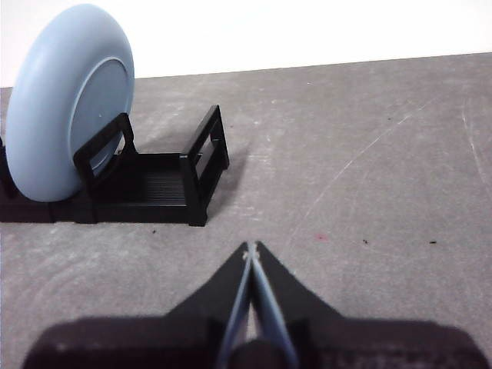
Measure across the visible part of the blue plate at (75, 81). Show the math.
True size ≈ 16.9 cm
Edges: (14, 181), (116, 23)
Size in the image = √((116 - 14)² + (181 - 23)²) = 188 px
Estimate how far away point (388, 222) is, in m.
0.308
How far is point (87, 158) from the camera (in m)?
0.333
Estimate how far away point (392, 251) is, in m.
0.280
